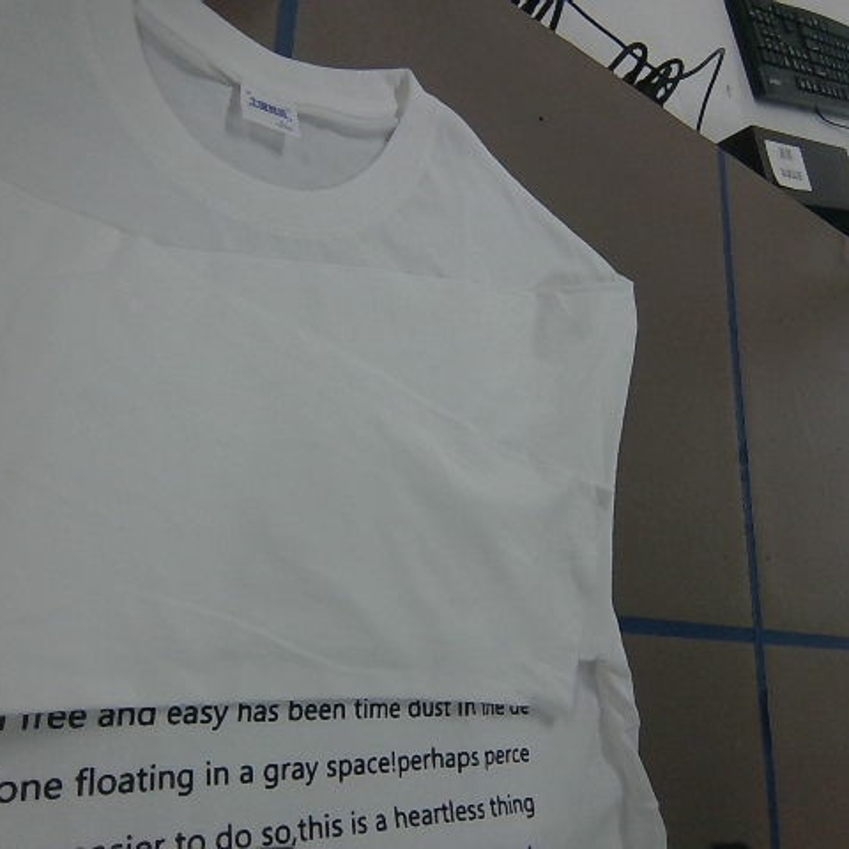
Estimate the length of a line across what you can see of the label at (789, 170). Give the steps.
Physical size ≈ 5.0 cm
Endpoints: (782, 143), (794, 188)
Size in the image = √((794 - 782)² + (188 - 143)²) = 47 px
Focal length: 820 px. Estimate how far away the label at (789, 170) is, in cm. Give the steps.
Distance = focal length × physical size / size in the image = 820 × 5.0 / 47 = 87.2 cm
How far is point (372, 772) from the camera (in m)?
0.36
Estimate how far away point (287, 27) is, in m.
0.42
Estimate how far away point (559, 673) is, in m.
0.44
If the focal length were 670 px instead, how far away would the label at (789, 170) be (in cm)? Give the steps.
Distance = focal length × physical size / size in the image = 670 × 5.0 / 47 = 71.3 cm
